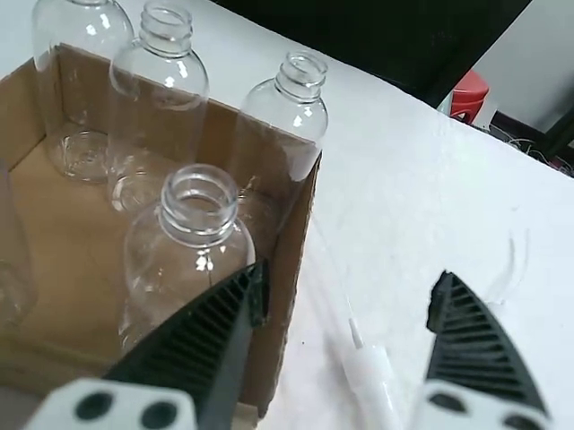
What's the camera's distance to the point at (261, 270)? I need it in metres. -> 0.129 m
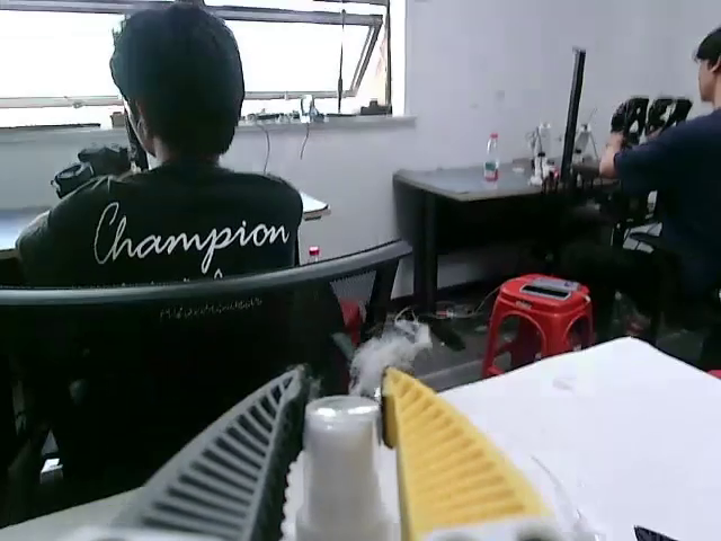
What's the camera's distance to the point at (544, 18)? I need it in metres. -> 2.206 m
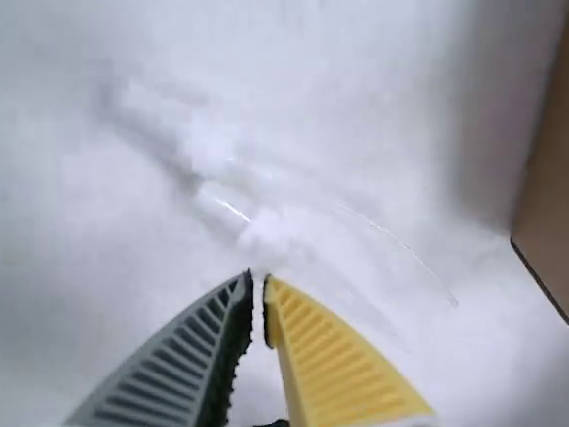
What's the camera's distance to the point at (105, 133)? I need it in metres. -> 0.174 m
